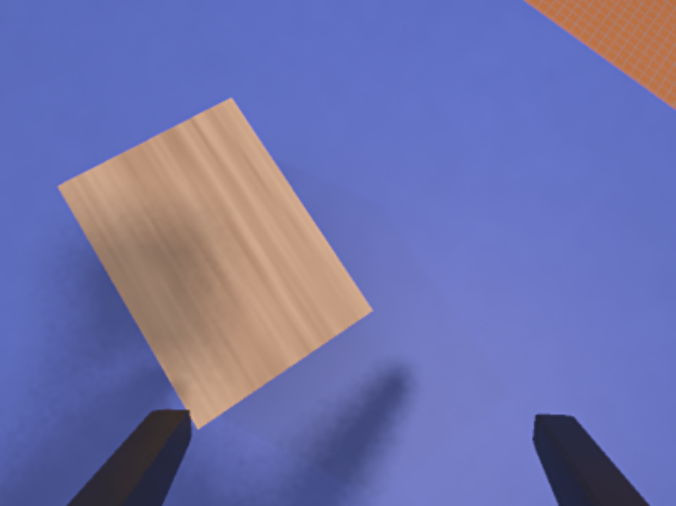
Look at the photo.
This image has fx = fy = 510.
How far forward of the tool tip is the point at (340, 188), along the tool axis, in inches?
~4 in.

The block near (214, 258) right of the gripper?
No.

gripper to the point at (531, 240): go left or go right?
Right.

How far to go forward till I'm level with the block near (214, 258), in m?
~0.04 m.

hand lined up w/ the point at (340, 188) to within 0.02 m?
No.

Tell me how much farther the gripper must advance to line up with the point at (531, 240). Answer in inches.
~4 in.

